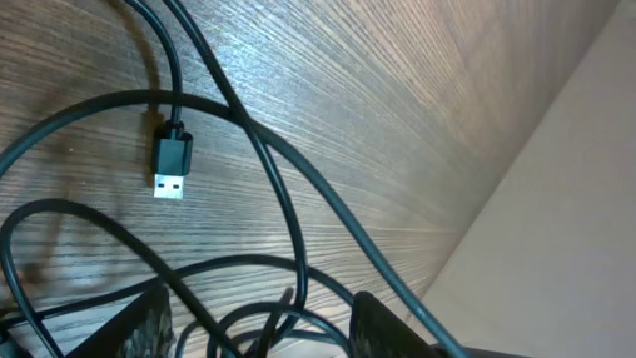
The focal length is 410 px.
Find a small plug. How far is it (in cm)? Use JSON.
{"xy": [172, 153], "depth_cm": 15.8}
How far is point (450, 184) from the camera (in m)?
0.53
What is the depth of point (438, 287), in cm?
86.6
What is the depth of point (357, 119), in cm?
26.5
